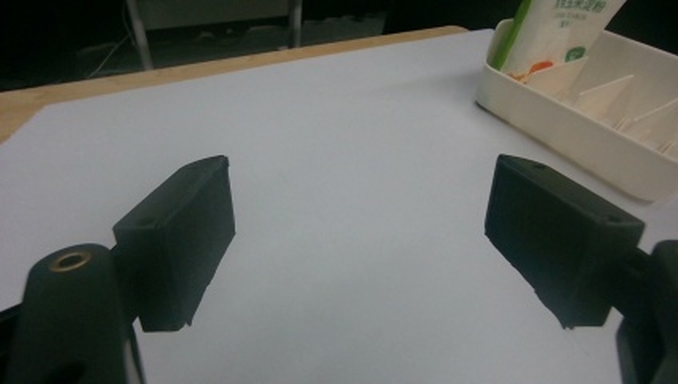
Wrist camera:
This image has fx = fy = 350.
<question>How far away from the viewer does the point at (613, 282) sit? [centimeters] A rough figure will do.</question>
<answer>7 centimeters.</answer>
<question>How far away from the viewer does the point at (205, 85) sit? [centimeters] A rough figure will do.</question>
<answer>38 centimeters.</answer>
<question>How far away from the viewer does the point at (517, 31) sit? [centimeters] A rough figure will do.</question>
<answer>37 centimeters.</answer>
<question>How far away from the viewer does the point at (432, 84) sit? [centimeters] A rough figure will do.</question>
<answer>46 centimeters.</answer>
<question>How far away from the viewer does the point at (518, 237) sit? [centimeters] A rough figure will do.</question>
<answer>9 centimeters.</answer>
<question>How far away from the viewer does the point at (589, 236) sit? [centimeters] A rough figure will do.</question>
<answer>7 centimeters.</answer>
